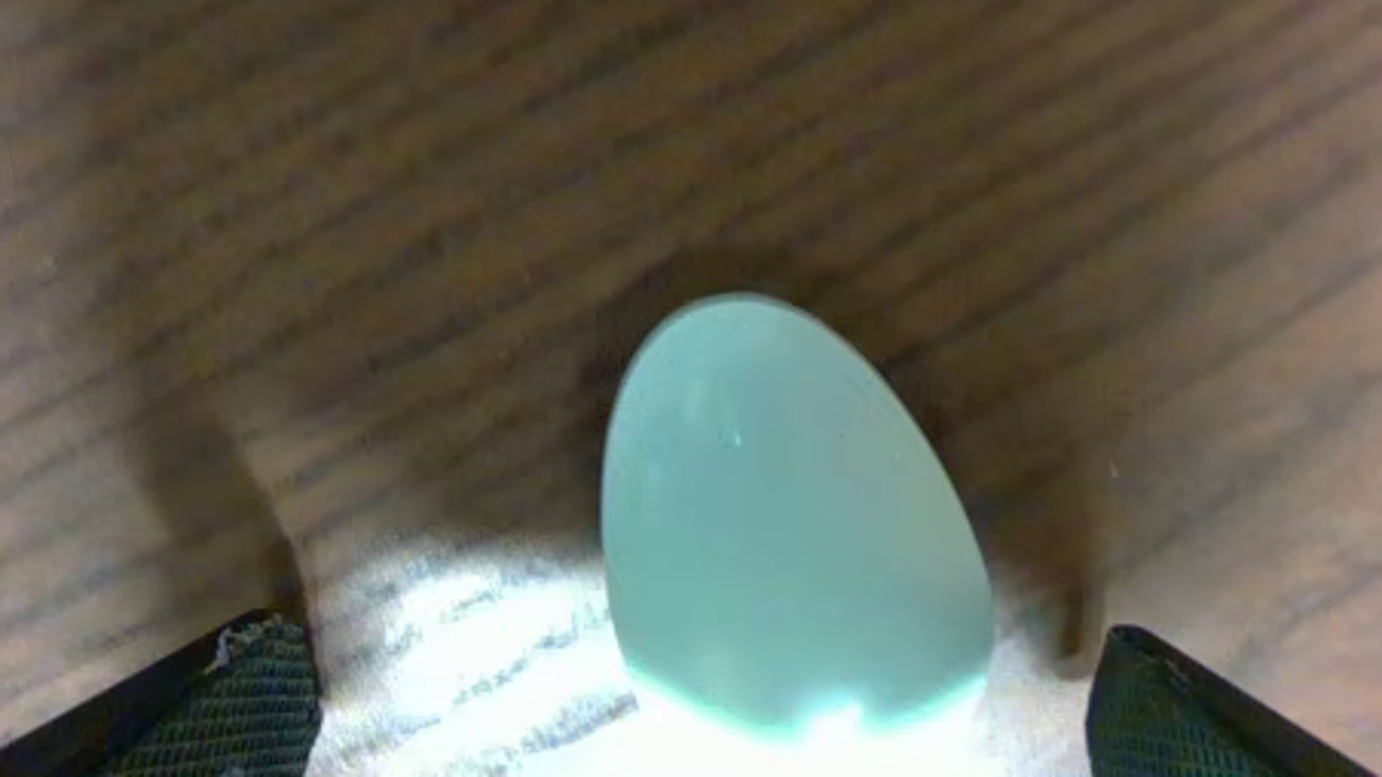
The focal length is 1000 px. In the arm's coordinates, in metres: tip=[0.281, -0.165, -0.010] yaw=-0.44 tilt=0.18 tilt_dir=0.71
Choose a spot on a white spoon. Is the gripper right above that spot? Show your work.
White spoon: at (793, 512)
Where the gripper would land: (683, 702)
Offset right in the picture ≈ 0.009 m
Offset up in the picture ≈ 0.022 m
Picture right, in the arm's axes = (cos(yaw), sin(yaw)) = (cos(-0.44), sin(-0.44)) = (0.905, -0.426)
Picture up, in the arm's axes = (-sin(yaw), cos(yaw)) = (0.426, 0.905)
Move = offset right × picture right + offset up × picture up = 0.009 × (0.905, -0.426) + 0.022 × (0.426, 0.905) = (0.018, 0.016) m
Goal = tip + move = (0.281, -0.165) + (0.018, 0.016) = (0.299, -0.149) m
Length of the move = √(0.018² + 0.016²) = 0.024 m
Lined up (within 0.02 m)? 0.024 ≥ 0.02, so no
